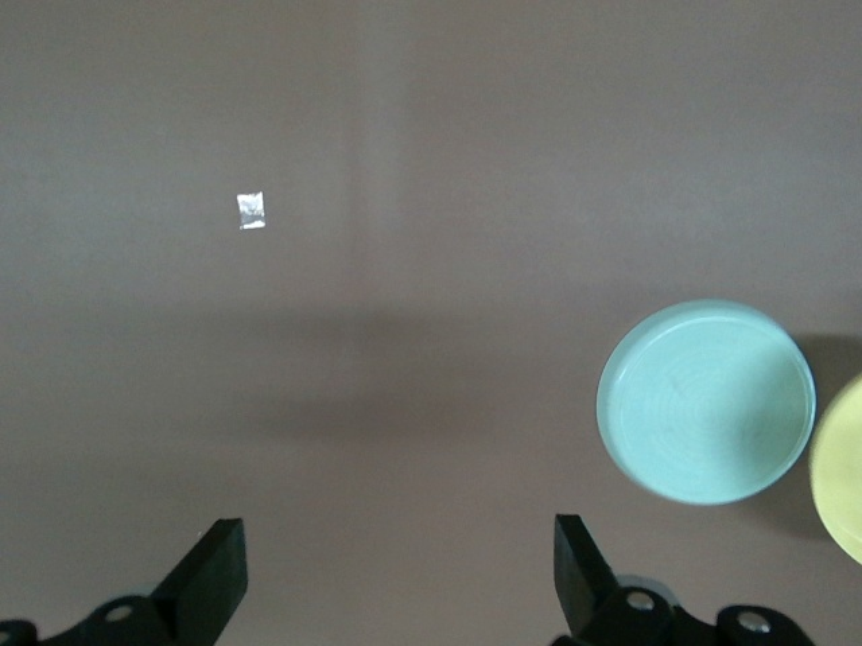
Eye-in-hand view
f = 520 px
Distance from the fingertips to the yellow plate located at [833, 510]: 39.0 centimetres.
